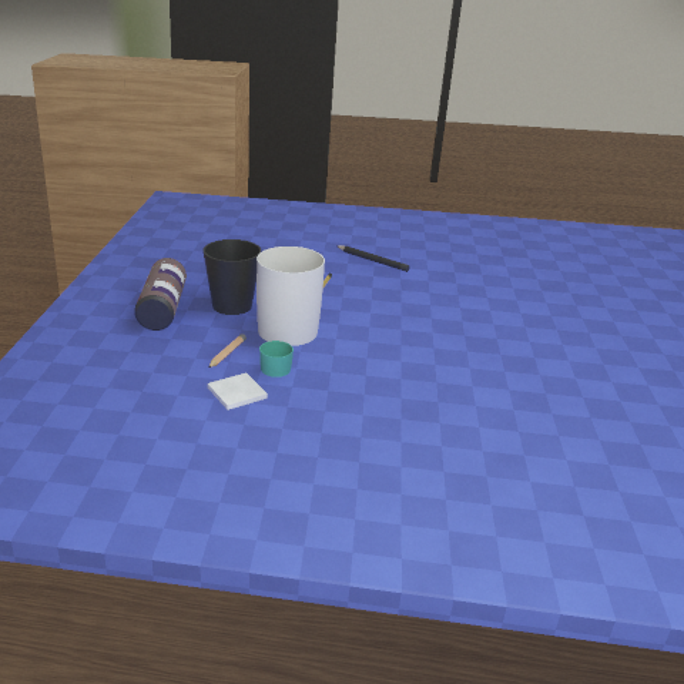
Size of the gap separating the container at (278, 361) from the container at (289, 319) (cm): 3.8 cm
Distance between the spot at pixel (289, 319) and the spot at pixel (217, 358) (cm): 10.8 cm
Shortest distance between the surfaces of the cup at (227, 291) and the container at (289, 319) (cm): 2.3 cm
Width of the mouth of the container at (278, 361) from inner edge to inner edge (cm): 3.9 cm
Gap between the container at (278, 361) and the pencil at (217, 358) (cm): 4.6 cm
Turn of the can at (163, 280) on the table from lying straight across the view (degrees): 87°
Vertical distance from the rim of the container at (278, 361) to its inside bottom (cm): 2.4 cm
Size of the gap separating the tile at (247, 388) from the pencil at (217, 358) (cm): 3.3 cm
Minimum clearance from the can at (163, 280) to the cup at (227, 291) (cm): 3.8 cm
